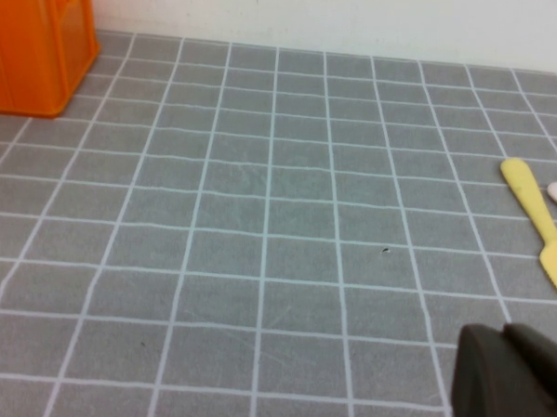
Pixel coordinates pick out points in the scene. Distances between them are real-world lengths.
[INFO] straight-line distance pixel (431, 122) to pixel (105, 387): 33.4 centimeters
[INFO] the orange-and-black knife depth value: Can't see any orange-and-black knife
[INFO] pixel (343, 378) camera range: 29.2 centimeters
